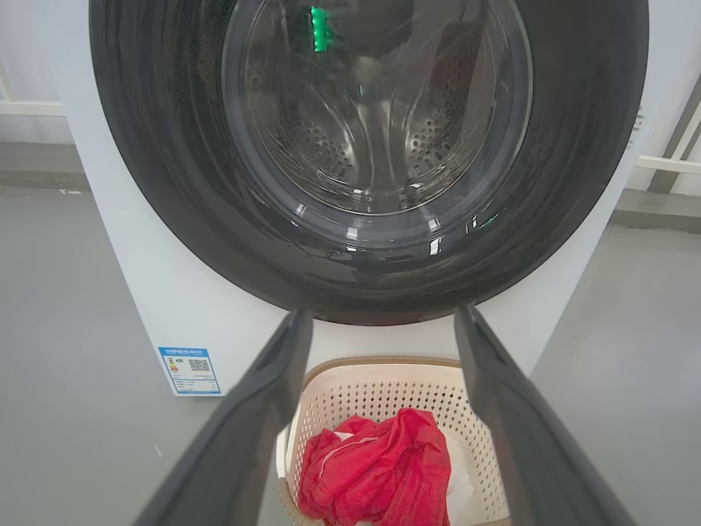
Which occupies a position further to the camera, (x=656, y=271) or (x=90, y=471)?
(x=656, y=271)

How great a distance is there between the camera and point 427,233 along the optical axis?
44.6 cm

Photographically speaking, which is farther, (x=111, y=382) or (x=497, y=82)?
(x=111, y=382)

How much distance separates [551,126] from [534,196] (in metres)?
0.075

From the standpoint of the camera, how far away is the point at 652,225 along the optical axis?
1312 mm

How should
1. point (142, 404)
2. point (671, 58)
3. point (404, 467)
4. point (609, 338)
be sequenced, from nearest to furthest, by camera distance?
1. point (671, 58)
2. point (404, 467)
3. point (142, 404)
4. point (609, 338)

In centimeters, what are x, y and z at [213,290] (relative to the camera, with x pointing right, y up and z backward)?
(-17.5, -3.6, -48.0)

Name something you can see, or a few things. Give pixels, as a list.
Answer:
- perforated drum (431,139)

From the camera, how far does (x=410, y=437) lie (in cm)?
42.9

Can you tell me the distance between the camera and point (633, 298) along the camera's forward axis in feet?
3.153

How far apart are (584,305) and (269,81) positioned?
0.952 meters

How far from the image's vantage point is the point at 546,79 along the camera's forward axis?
0.333 m

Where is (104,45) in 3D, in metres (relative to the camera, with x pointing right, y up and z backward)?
(-0.185, 0.164, -0.286)

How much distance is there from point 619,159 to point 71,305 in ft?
3.018

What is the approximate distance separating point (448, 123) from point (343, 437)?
1.412 feet

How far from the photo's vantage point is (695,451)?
563 millimetres

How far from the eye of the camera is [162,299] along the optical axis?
19.34 inches

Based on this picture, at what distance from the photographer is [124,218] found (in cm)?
42.4
